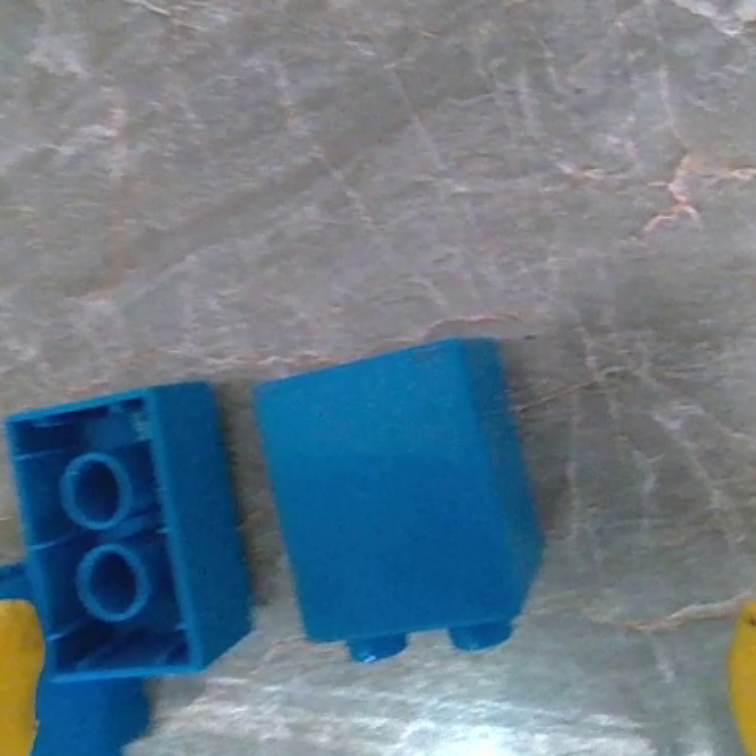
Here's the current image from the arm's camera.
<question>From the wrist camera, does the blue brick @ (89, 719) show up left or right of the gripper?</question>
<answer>Left.</answer>
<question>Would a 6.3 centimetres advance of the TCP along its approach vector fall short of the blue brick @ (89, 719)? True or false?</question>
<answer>False.</answer>
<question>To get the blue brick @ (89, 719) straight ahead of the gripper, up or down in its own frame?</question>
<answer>Down.</answer>
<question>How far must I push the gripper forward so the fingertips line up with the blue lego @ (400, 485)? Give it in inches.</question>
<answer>0.7 inches.</answer>
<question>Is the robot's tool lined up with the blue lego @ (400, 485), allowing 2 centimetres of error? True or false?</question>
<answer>True.</answer>
